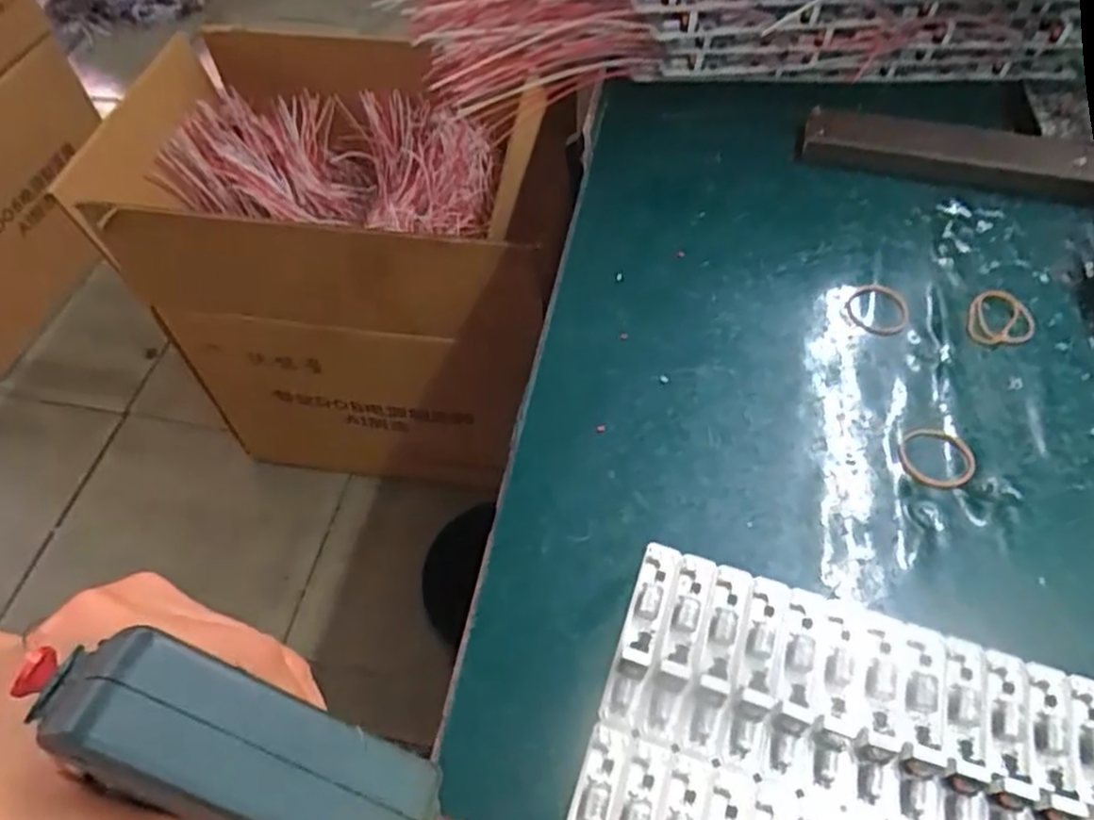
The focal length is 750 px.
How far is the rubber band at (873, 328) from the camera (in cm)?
38.3
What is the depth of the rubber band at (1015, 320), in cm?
38.0
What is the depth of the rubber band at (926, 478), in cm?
33.5
